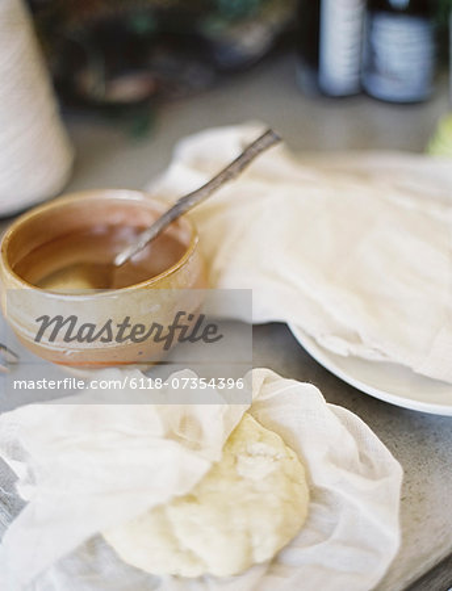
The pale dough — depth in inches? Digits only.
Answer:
21.4
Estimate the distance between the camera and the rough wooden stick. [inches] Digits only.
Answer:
26.2
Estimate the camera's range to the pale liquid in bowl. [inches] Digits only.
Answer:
27.0
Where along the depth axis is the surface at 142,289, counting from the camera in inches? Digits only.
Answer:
23.8
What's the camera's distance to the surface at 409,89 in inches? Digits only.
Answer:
36.9
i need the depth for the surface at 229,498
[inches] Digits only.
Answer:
21.6
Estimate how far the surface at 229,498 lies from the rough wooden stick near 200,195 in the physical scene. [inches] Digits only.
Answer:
8.3
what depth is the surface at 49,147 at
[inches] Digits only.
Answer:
31.6
